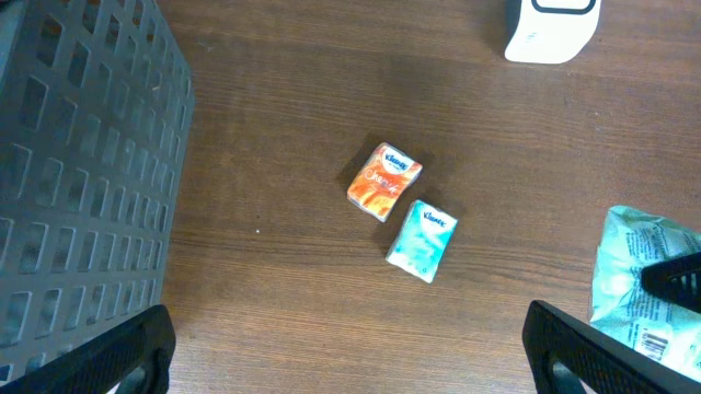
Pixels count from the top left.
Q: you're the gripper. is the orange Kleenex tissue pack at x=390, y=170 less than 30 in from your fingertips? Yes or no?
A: Yes.
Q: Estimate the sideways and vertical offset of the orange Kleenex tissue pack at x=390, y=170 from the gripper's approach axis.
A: 1.7 in to the right and 3.0 in down.
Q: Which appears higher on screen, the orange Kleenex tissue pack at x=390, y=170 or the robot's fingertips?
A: The orange Kleenex tissue pack at x=390, y=170.
